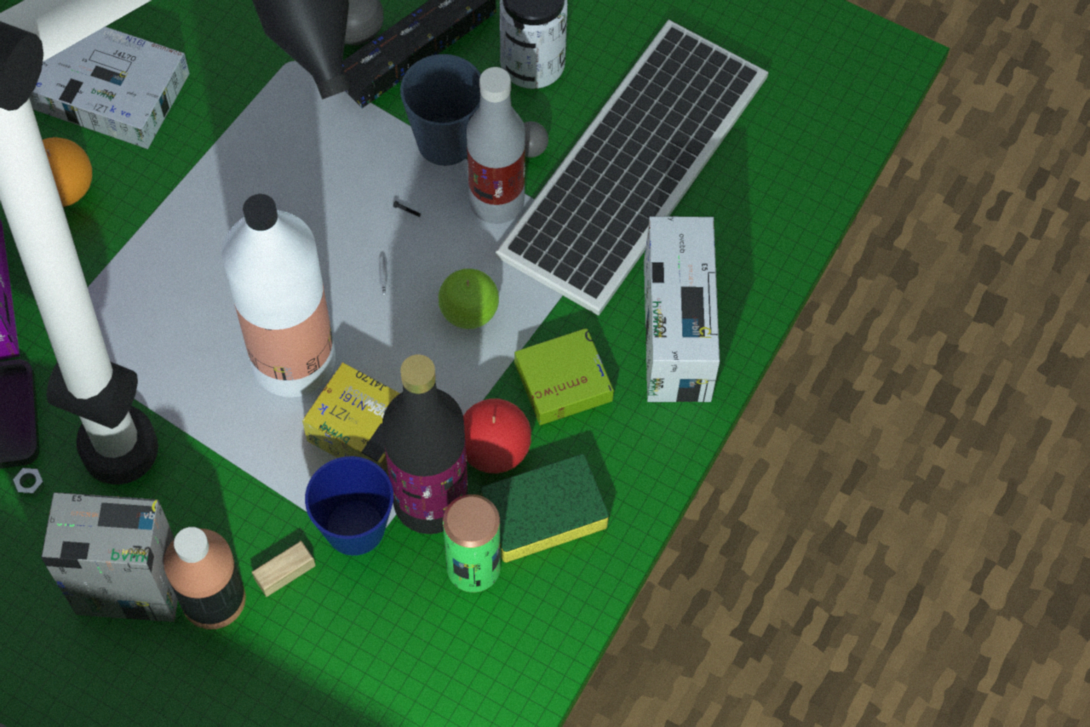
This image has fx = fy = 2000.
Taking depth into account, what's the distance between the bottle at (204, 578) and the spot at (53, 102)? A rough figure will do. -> 0.6 m
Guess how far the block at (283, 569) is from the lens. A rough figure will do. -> 2.0 m
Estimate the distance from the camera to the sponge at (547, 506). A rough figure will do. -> 2.0 m
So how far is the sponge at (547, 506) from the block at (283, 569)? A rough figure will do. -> 0.3 m
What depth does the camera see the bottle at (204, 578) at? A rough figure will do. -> 1.9 m
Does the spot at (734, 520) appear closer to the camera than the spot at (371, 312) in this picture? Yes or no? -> no
